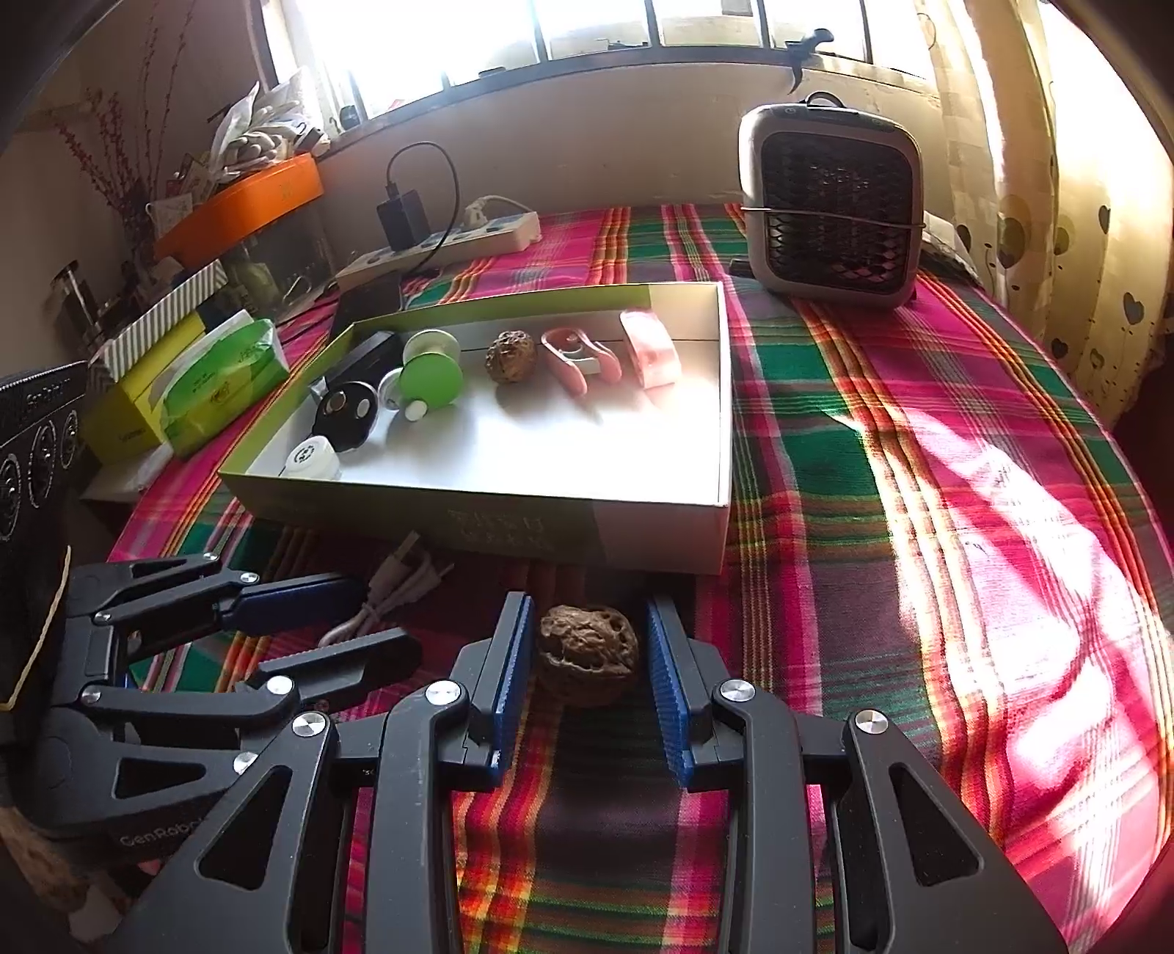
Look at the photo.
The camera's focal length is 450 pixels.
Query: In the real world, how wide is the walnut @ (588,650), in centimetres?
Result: The span of the walnut @ (588,650) from edge to edge is 2.6 cm.
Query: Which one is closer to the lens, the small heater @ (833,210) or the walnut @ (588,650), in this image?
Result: From the camera's viewpoint, the closer of the small heater @ (833,210) and the walnut @ (588,650) is the walnut.
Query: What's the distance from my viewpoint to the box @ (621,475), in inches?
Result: Along the camera's viewing axis, the box @ (621,475) is 7.0 in out.
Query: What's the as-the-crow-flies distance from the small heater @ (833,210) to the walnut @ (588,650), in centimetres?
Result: The distance from the small heater @ (833,210) to the walnut @ (588,650) is 26.7 cm.
